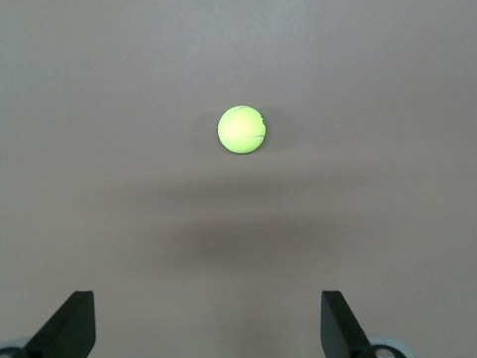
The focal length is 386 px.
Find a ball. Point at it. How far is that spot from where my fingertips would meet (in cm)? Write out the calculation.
Where the fingertips would meet: pixel (209, 297), depth ≈ 16.4 cm
Ball: pixel (243, 129), depth ≈ 52.5 cm
Ahead = object depth - fingertip depth = 52.5 - 16.4 = 36.1 cm
Right of the fingertips ≈ 2.4 cm
Down from the fingertips ≈ -9.3 cm
Distance = √(ahead² + right² + down²) = √(36.1² + 2.4² + (-9.3)²) = 37.4 cm
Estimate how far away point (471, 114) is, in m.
0.54
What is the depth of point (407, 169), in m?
0.56
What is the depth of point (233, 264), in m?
0.60
